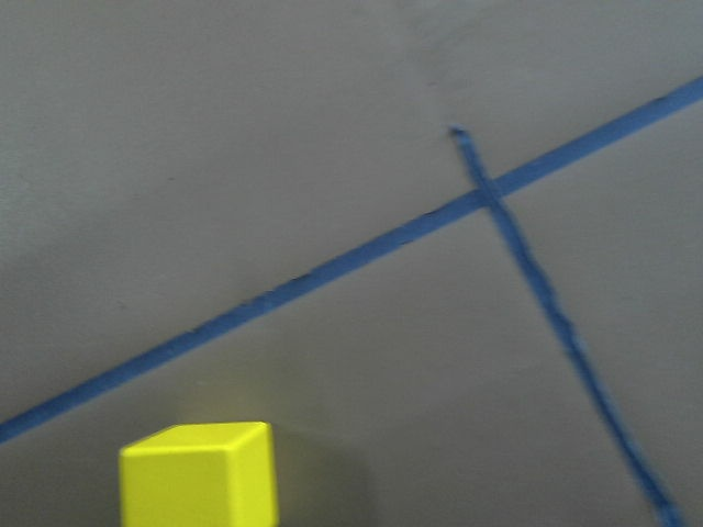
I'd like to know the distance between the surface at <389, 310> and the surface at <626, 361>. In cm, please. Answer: 11.1
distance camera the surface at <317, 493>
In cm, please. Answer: 24.5
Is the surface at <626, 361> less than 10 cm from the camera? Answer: nope
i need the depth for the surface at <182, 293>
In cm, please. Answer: 26.3
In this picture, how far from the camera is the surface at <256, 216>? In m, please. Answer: 0.261
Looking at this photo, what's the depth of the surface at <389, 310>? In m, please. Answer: 0.249
